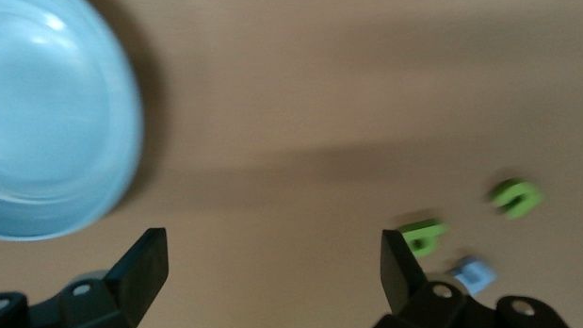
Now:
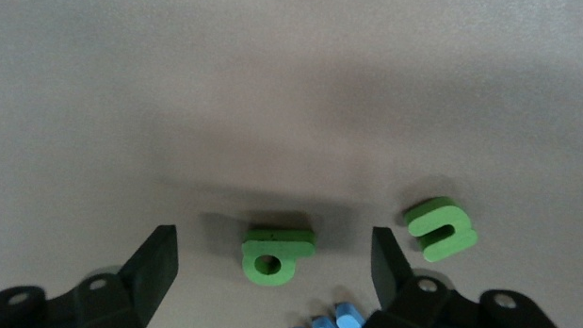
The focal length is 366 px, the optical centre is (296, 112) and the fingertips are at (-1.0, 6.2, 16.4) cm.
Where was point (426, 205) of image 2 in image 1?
[502, 186]
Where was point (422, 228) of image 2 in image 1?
[503, 201]
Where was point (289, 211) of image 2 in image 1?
[418, 210]
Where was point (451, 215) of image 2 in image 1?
[521, 188]
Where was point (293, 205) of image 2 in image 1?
[418, 206]
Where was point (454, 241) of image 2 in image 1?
[526, 203]
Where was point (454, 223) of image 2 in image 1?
[523, 193]
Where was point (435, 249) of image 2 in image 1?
[514, 210]
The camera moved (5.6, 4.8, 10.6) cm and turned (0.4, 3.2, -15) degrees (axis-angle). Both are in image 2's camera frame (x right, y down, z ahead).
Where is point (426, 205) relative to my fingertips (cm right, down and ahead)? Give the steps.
Match in image 1: (502, 186)
Lens distortion: small, but the point shifts too little to triangulate reliably
Depth by eye ≈ 15.6 cm
Right of the camera = (x - centre x) * depth / focal length = (426 - 296) * 15.6 / 366 = 5.5 cm
Down from the camera = (y - centre y) * depth / focal length = (205 - 112) * 15.6 / 366 = 4.0 cm
Offset = (right, down, depth) - fingertips = (5.5, 4.0, 15.6) - (-1.0, 6.2, 16.4) = (6.5, -2.2, -0.8) cm
Between the fingers? no
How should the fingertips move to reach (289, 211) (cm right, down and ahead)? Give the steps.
Match in image 1: (418, 210)
Lens distortion: small
With the camera's turn undone = (418, 210) rotated by (-0.4, -3.2, 15) degrees = (367, 237)
Shift in x = 367 - 289 = 78 px
Pixels from centre = 367 - 296 = 71 px
Depth = (focal length * move right - pixels from centre * move ahead) / shift = (366 * 5.6 - 71 * 10.6) / 78 = (2049.6 - 752.6) / 78 = 1297 / 78 = 16.6 cm
Right of the camera = (x - centre x) * depth / focal length = (289 - 296) * 16.6 / 366 = -0.3 cm
Down from the camera = (y - centre y) * depth / focal length = (211 - 112) * 16.6 / 366 = 4.5 cm
Offset = (right, down, depth) - fingertips = (-0.3, 4.5, 16.6) - (-1.0, 6.2, 16.4) = (0.7, -1.7, 0.2) cm
Between the fingers? maybe
